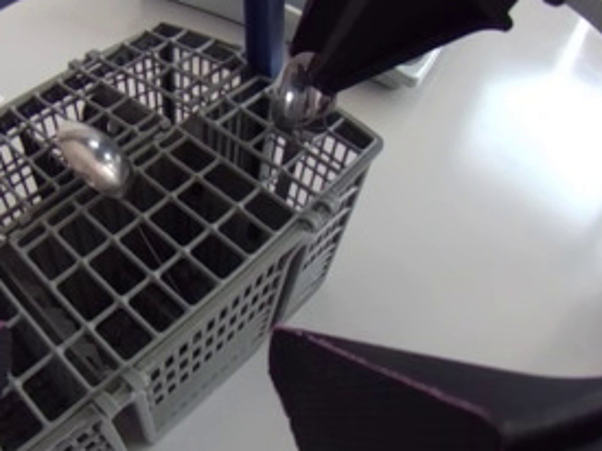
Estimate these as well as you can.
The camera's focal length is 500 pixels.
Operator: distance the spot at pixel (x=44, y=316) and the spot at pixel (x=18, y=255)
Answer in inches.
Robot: Estimated: 1.0in.
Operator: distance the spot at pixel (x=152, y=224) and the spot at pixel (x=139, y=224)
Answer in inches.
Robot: Estimated: 0.2in.
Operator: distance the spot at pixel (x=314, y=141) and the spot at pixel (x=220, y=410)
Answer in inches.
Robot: Estimated: 5.9in.
